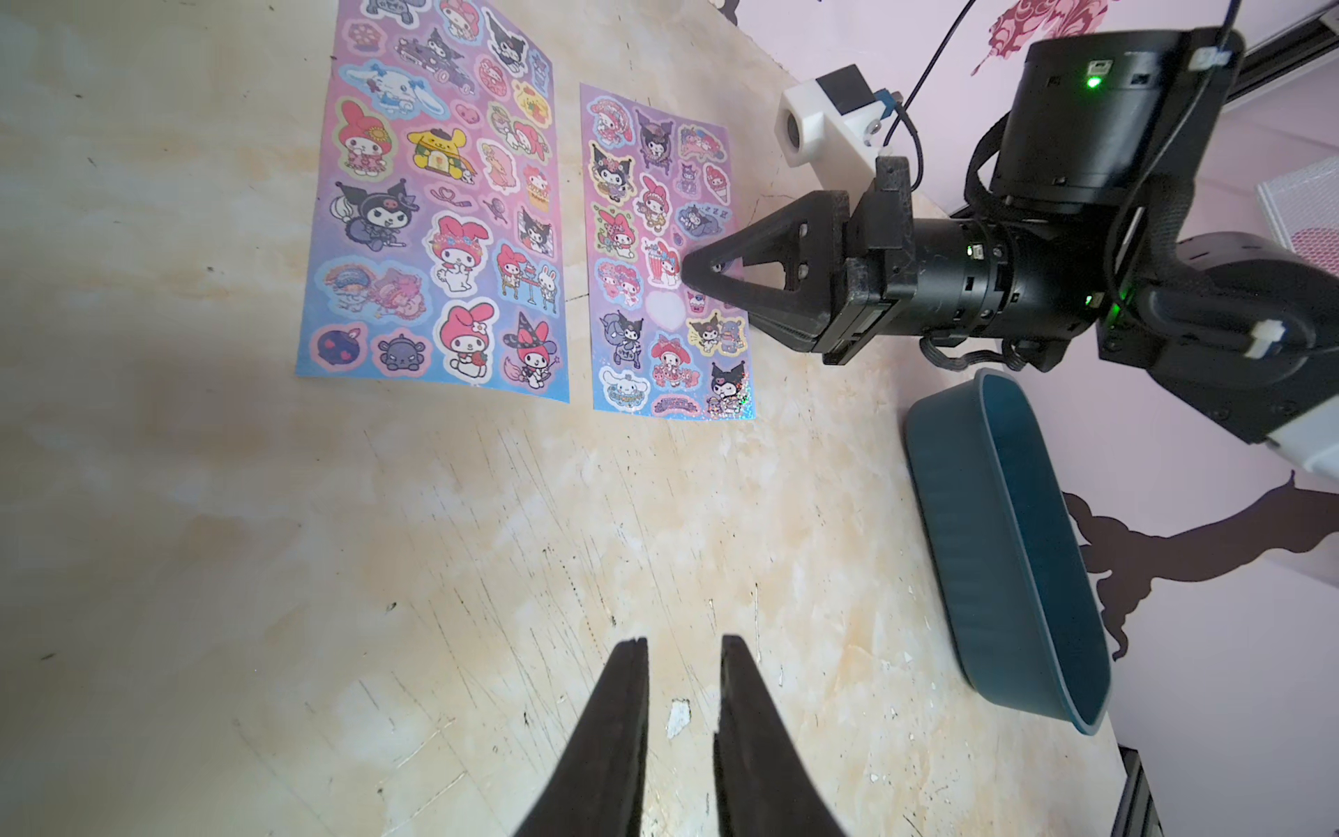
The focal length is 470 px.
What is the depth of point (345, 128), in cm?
15.8
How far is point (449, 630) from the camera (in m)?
0.142
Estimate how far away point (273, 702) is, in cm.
11.4
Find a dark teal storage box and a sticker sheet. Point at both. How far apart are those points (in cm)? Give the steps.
Dark teal storage box: pixel (1025, 623), depth ~ 31.0 cm
Sticker sheet: pixel (434, 268), depth ~ 16.3 cm
Difference across the image ~ 36.5 cm
Depth difference = 31.0 - 16.3 = 14.7 cm
Distance = sqrt(difference across the image**2 + depth difference**2) = sqrt(36.5**2 + 14.7**2) = 39.3 cm
